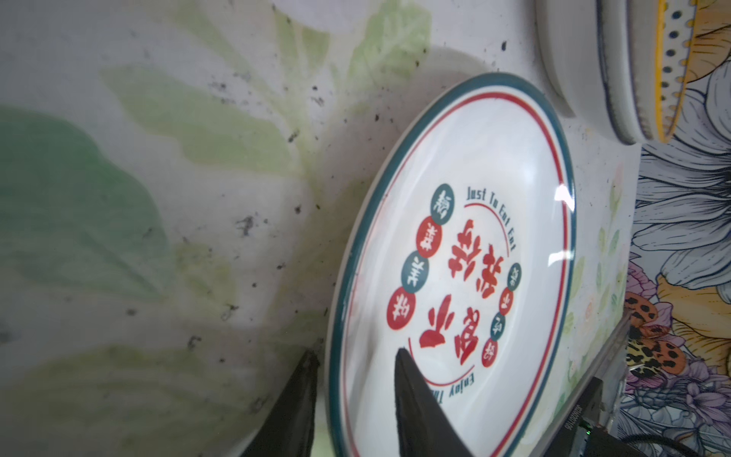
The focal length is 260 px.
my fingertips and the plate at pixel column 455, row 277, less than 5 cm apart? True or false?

False

